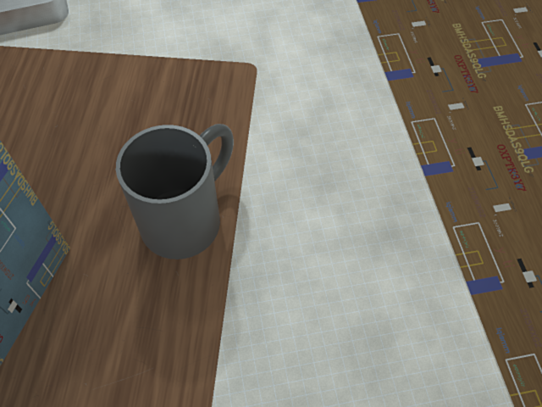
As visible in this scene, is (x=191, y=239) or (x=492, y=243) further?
(x=492, y=243)

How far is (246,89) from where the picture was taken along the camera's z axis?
22.57 inches

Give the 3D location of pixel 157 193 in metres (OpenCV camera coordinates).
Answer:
(-0.097, -0.008, 0.502)

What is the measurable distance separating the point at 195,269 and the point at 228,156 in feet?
0.318

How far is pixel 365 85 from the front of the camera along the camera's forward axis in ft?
1.893

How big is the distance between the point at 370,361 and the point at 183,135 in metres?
0.219

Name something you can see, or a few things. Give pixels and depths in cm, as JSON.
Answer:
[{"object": "mug", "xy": [169, 175], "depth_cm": 49.0}]

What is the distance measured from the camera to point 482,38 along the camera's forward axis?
1860mm

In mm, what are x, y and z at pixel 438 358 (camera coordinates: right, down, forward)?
(125, 116, 439)

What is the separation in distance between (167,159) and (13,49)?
25.3 centimetres

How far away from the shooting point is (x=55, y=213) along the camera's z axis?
50.1 centimetres

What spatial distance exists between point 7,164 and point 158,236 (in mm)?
122

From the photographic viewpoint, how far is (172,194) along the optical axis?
1.662 ft

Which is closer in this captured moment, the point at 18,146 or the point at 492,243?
the point at 18,146

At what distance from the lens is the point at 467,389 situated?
0.428 metres

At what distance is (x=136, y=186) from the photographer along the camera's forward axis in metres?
0.466

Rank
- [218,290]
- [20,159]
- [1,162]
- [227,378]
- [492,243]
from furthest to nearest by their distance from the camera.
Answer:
1. [492,243]
2. [20,159]
3. [218,290]
4. [227,378]
5. [1,162]

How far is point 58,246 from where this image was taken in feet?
1.520
